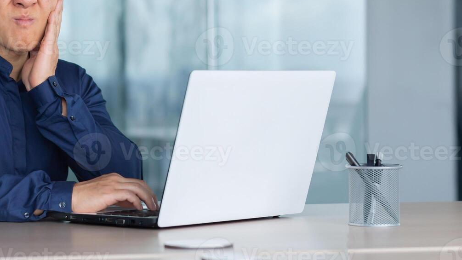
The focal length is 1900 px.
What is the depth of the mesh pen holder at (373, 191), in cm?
291.8
